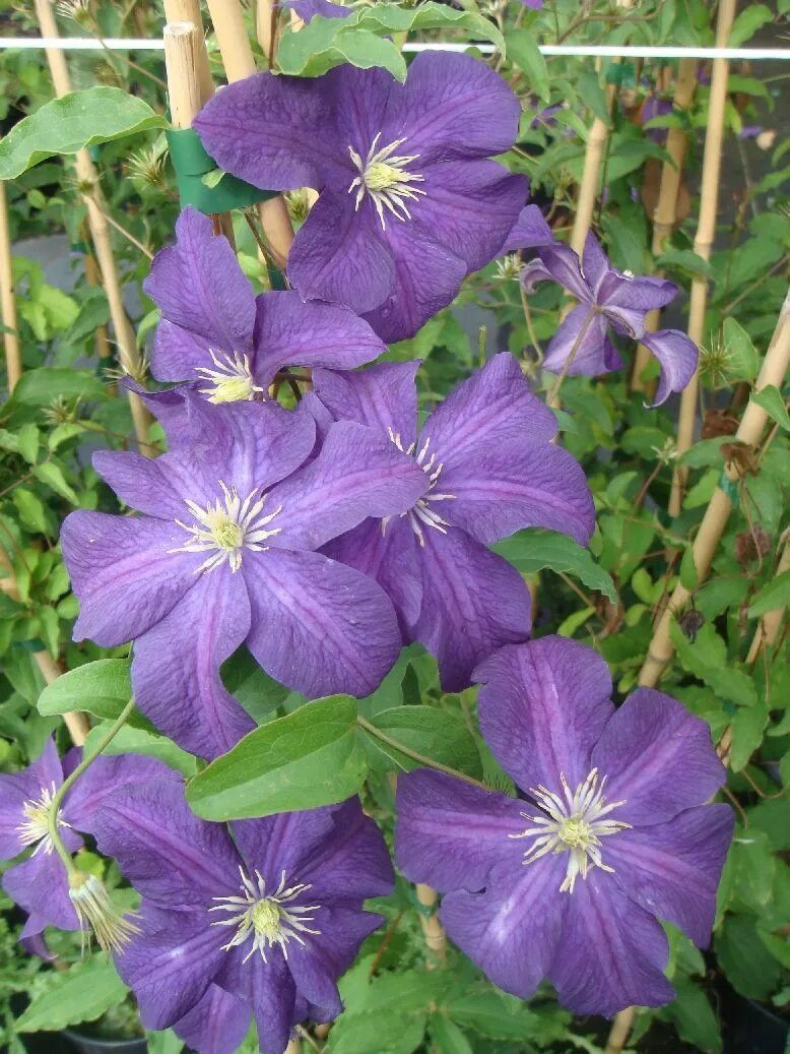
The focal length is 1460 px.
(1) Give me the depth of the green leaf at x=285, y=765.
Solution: 40.5 centimetres
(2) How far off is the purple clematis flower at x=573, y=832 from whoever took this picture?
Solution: 45.6 centimetres
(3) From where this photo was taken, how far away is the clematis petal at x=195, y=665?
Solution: 40.7 centimetres
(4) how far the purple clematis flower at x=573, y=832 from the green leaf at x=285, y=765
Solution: 10.4 centimetres
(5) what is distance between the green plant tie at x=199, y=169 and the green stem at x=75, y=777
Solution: 17.9 centimetres
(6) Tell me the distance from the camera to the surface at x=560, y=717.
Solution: 46.0 centimetres
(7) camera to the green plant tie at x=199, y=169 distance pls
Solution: 41.3 centimetres
